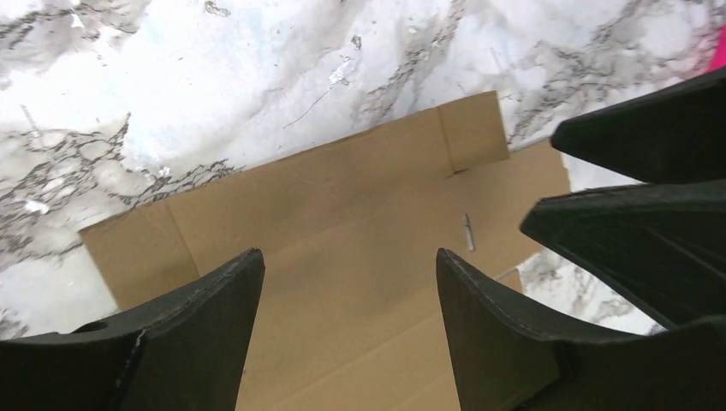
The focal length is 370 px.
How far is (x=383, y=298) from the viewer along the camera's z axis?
0.251m

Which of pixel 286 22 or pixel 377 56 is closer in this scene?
pixel 286 22

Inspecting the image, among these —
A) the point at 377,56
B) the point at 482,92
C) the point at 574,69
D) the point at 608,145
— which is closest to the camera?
the point at 608,145

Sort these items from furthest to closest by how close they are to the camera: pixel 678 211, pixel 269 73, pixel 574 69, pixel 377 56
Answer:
pixel 574 69, pixel 377 56, pixel 269 73, pixel 678 211

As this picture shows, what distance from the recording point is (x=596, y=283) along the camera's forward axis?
0.347 metres

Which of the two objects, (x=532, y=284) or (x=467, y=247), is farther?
(x=532, y=284)

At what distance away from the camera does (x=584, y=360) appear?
0.050 metres

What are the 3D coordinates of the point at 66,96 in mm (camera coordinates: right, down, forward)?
(-138, -52, 169)

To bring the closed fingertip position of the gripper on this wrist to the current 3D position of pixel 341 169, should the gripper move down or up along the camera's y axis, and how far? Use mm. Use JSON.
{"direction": "up", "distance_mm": 44}

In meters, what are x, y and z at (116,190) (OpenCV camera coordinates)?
(-0.123, -0.009, 0.181)

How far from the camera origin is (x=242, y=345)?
0.123m

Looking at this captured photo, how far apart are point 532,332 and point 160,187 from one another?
7.30 inches

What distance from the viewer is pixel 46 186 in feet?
0.556

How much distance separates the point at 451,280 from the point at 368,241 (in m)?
0.123

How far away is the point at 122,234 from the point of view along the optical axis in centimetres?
18.4

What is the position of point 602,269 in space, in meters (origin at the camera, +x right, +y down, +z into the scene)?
(0.081, 0.020, 0.126)

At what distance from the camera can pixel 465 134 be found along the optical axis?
0.842ft

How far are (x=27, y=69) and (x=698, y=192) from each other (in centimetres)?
25.6

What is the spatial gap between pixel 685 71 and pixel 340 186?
0.388 meters

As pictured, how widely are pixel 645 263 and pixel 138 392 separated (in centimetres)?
14.0

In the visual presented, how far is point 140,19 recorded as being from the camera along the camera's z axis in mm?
178

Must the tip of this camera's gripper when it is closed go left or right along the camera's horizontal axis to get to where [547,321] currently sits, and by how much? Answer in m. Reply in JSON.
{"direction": "right", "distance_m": 0.045}

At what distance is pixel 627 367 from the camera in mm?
46

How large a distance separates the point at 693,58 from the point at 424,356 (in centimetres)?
40.4

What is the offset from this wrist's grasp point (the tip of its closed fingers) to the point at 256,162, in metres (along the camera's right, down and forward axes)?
(-0.054, -0.045, 0.058)

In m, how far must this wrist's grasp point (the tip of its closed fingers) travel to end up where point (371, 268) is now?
0.098

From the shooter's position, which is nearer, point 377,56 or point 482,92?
point 377,56
